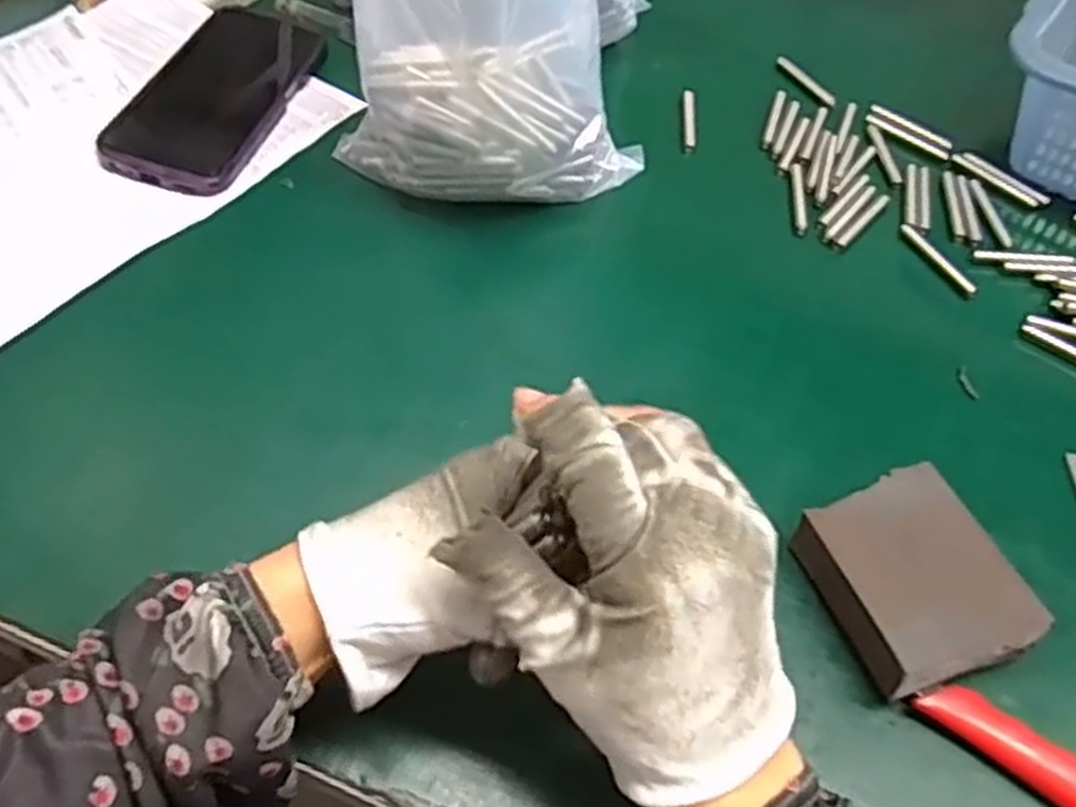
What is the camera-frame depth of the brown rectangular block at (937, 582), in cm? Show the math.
Edge pixels: (866, 487), (980, 669)
Physical size across the view ≈ 8.8 cm
Size in the image = √((980 - 866)² + (669 - 487)²) = 215 px
Focal length ≈ 890 px
Distance from the camera = focal length × physical size / size in the image = 890 × 8.8 / 215 = 36.4 cm
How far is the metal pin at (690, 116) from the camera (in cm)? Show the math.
Edge pixels: (688, 88), (690, 152)
Physical size across the view ≈ 4.2 cm
Size in the image = √((690 - 688)² + (152 - 88)²) = 64 px
Distance from the camera = focal length × physical size / size in the image = 890 × 4.2 / 64 = 58.4 cm
